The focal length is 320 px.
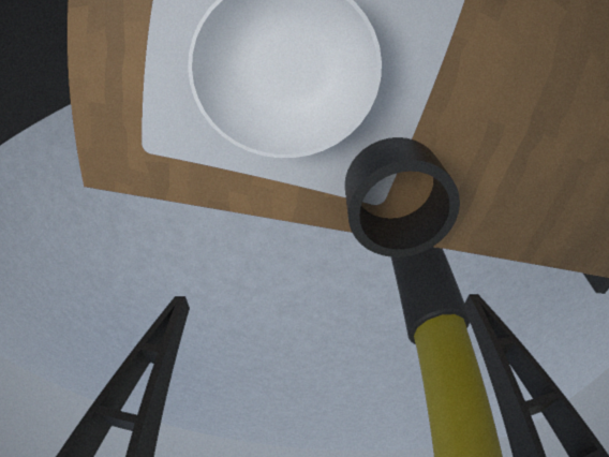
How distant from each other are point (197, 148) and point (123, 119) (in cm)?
8.1

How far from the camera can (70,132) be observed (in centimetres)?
111.9

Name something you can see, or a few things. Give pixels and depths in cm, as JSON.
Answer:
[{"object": "bowl", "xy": [284, 65], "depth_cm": 22.2}]

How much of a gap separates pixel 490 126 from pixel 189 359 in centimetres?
246.9

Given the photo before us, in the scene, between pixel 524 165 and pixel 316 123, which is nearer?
pixel 316 123

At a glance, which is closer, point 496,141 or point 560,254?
point 496,141

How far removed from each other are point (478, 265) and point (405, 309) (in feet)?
4.289

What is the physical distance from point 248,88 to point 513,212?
295 mm

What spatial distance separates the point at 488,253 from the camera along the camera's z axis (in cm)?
33.0

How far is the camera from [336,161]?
27.4 cm

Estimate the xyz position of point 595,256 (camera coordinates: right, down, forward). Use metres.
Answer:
(0.429, 0.042, 0.327)

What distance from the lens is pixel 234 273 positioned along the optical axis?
157.0cm

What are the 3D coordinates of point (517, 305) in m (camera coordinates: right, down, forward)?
(1.356, 0.491, 1.669)

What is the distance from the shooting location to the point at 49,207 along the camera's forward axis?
1.378 m

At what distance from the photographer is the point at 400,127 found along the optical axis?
0.251 meters

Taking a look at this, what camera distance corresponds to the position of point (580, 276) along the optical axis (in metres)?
1.512

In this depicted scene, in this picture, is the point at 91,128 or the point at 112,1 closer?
the point at 112,1

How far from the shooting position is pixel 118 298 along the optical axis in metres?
1.795
